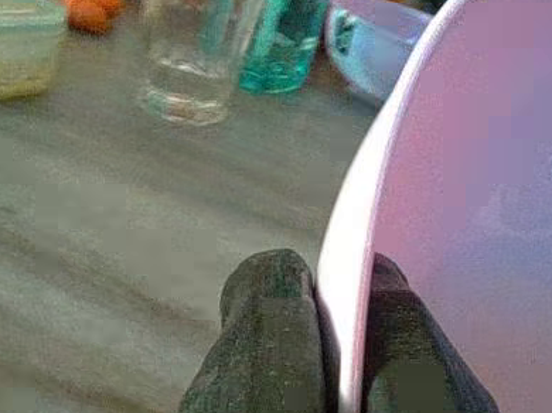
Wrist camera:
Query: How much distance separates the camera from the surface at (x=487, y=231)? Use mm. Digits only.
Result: 137
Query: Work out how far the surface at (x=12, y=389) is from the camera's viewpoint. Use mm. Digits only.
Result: 161
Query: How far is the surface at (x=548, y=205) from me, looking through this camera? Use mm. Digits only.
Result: 139
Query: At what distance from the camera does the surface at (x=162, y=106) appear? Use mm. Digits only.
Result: 340
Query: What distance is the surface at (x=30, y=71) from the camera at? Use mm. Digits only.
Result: 298
